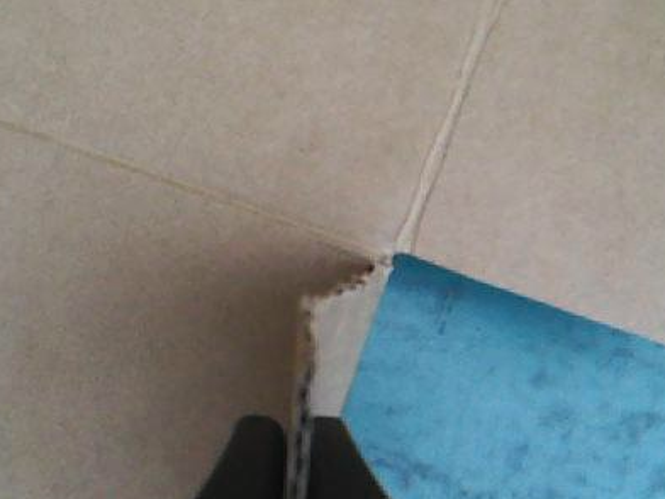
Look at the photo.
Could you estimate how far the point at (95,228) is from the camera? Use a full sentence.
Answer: From where the picture was taken, the point at (95,228) is about 18.0 centimetres away.
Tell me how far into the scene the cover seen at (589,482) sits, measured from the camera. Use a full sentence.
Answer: The range from the camera to the cover seen at (589,482) is 20.7 centimetres.
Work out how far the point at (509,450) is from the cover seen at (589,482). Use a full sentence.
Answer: The actual distance between the point at (509,450) and the cover seen at (589,482) is close to 2.1 centimetres.
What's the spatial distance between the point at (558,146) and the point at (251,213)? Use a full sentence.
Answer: Between the point at (558,146) and the point at (251,213), the distance is 7.0 centimetres.
